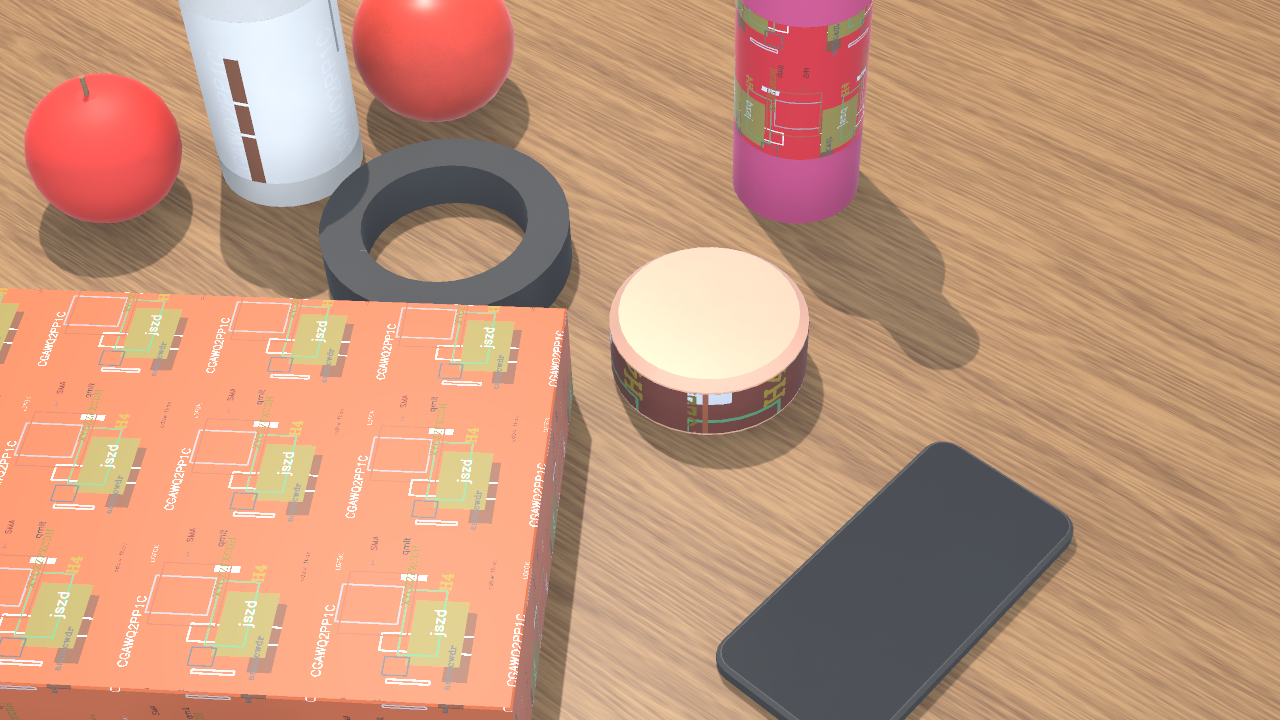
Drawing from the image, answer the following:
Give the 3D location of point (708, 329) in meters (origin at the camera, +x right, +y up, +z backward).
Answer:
(0.029, 0.013, -0.790)

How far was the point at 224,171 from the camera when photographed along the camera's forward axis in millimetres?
903

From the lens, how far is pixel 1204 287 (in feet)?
2.78

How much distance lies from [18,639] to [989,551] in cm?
36.8

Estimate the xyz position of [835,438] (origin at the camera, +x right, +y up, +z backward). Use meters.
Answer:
(0.083, -0.033, -0.794)

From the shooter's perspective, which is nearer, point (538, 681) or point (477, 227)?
point (538, 681)

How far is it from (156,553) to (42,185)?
0.24 m

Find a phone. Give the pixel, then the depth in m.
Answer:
(896, 593), 0.731 m

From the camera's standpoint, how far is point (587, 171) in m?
0.91

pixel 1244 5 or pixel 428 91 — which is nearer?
pixel 428 91

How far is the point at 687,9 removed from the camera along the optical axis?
992 millimetres

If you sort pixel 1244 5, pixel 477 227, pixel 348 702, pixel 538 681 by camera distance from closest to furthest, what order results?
pixel 348 702, pixel 538 681, pixel 477 227, pixel 1244 5

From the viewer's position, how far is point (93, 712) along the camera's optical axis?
0.67 m

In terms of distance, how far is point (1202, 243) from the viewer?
86.6 centimetres

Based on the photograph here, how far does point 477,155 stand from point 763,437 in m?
0.20

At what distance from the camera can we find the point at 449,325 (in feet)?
2.52

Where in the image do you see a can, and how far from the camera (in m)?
(709, 340), 0.786 m

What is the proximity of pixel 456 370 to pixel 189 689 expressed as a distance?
0.555ft

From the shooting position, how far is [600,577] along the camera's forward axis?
0.75 meters
